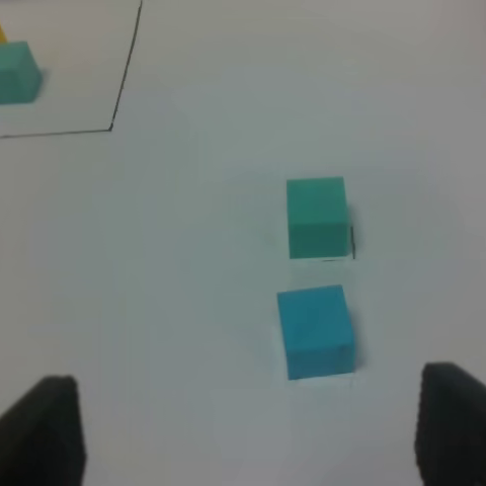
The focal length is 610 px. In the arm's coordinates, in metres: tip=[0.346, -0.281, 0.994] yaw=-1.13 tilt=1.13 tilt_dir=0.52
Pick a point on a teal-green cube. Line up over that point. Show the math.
Teal-green cube: pixel (317, 218)
Spot straight below the gripper: below the image
Gap right in the image ≈ 0.038 m
Gap up in the image ≈ 0.228 m
Image right, in the arm's axes = (cos(yaw), sin(yaw)) = (cos(-1.13), sin(-1.13)) = (0.427, -0.904)
Image up, in the arm's axes = (-sin(yaw), cos(yaw)) = (0.904, 0.427)
Move = gap right · image right + gap up · image up = 0.038 · (0.427, -0.904) + 0.228 · (0.904, 0.427) = (0.222, 0.063) m
Target = tip + move = (0.346, -0.281) + (0.222, 0.063) = (0.568, -0.218) m
Distance to move = √(0.222² + 0.063²) = 0.231 m
Already lined up (within 0.02 m)? 0.231 ≥ 0.02, so no
